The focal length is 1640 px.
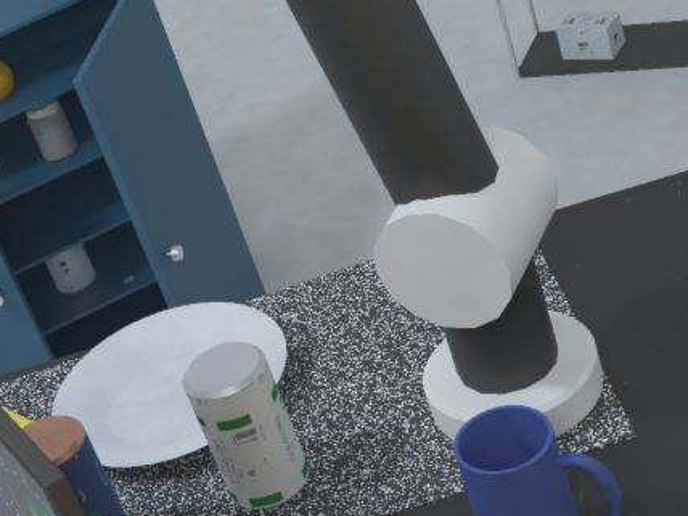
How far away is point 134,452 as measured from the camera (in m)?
1.364

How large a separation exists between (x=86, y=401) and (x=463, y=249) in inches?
17.41

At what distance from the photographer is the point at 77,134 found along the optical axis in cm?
282.3

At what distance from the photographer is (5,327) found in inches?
104.28

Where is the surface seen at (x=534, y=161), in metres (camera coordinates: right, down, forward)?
(0.139, -0.071, 1.209)

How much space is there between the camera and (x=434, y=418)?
1291 mm

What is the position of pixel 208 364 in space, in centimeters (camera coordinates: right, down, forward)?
(-10.3, 8.1, 124.0)

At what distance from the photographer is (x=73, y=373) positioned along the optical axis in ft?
4.789

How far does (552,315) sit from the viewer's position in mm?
1315

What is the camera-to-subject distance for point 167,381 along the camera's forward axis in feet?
4.731

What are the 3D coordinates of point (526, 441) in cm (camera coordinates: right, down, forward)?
(12.6, 12.7, 114.2)

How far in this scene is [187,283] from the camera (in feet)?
8.626

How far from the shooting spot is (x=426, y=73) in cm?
112.4
